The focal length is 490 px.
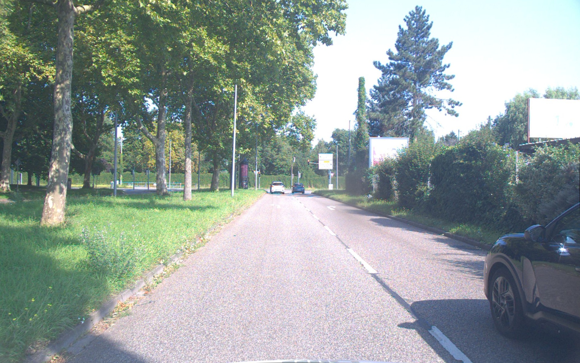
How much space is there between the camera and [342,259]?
9772 mm

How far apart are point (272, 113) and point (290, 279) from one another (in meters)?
43.5

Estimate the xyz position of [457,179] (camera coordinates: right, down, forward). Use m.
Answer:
(5.57, 0.03, 16.74)

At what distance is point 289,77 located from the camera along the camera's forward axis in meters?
41.7

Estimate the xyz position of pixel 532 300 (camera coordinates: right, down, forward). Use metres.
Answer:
(2.21, 1.08, 4.54)

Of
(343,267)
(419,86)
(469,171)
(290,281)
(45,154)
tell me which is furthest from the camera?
(45,154)

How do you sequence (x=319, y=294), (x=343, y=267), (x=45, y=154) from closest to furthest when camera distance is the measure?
(x=319, y=294) → (x=343, y=267) → (x=45, y=154)

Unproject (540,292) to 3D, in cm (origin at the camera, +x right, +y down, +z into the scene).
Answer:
(220, 98, 437)

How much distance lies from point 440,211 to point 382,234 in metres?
4.61

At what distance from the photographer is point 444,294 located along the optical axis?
685 centimetres

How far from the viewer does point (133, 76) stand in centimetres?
2291

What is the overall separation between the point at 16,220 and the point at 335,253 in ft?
24.8

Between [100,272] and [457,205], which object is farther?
[457,205]

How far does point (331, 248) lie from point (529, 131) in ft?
46.8

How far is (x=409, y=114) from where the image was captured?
54.1 meters

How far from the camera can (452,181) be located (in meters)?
17.2

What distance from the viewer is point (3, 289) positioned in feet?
16.9

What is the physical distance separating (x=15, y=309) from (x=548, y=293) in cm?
481

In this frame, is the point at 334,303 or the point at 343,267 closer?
the point at 334,303

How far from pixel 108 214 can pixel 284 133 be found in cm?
5360

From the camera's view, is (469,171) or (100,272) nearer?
(100,272)

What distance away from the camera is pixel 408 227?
17095 millimetres

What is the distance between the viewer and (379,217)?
2183cm
